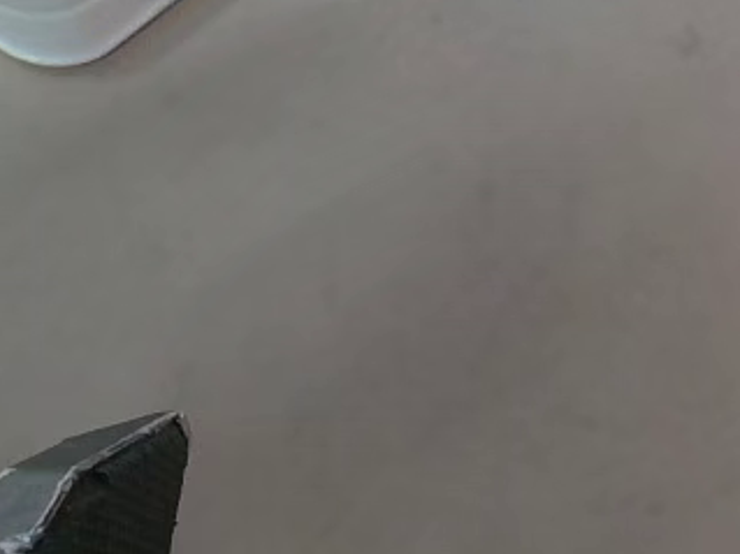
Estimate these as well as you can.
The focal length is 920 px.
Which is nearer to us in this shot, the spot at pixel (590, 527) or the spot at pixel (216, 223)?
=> the spot at pixel (590, 527)
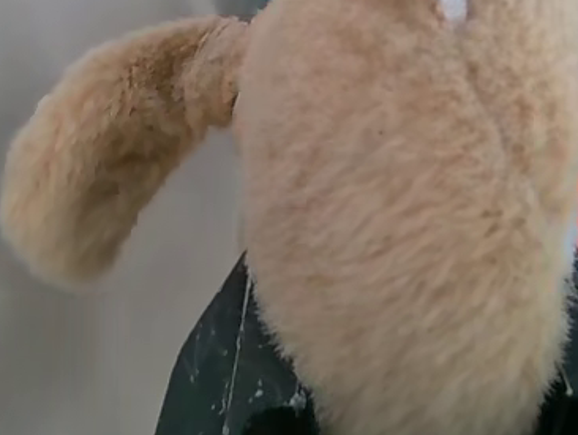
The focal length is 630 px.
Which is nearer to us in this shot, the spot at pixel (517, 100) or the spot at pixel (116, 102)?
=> the spot at pixel (517, 100)
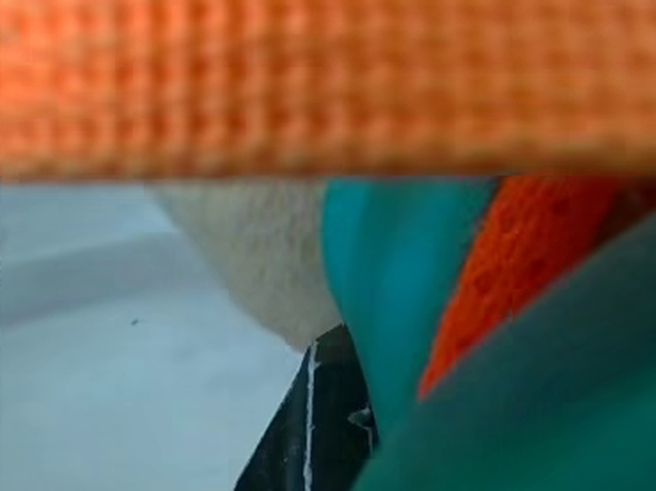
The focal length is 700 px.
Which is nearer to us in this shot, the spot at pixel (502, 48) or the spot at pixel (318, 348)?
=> the spot at pixel (502, 48)
